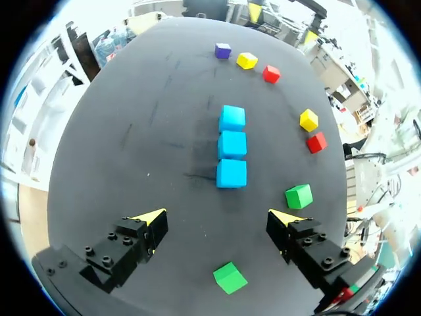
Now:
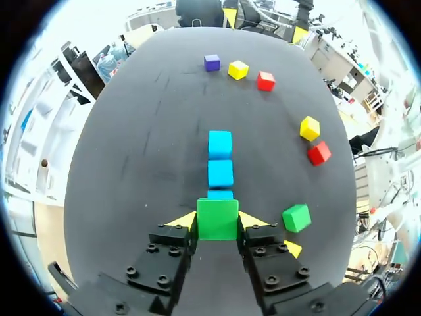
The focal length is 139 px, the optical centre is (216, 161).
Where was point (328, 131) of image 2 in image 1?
[325, 125]
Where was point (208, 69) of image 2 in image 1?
[218, 56]
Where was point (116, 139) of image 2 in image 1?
[120, 108]
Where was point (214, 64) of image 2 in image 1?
[225, 52]
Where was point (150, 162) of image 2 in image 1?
[157, 131]
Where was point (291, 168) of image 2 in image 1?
[292, 152]
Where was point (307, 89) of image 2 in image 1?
[307, 87]
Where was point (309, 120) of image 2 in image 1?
[309, 112]
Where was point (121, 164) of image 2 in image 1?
[123, 132]
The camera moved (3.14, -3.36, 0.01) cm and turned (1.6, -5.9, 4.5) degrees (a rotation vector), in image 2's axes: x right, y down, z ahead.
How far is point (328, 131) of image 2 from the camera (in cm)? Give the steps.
Same point in image 1: (325, 125)
Lens distortion: too large to triangulate
Depth ≈ 24.1 cm
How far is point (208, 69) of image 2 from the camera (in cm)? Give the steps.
Same point in image 1: (218, 56)
Lens distortion: too large to triangulate
Depth ≈ 26.3 cm
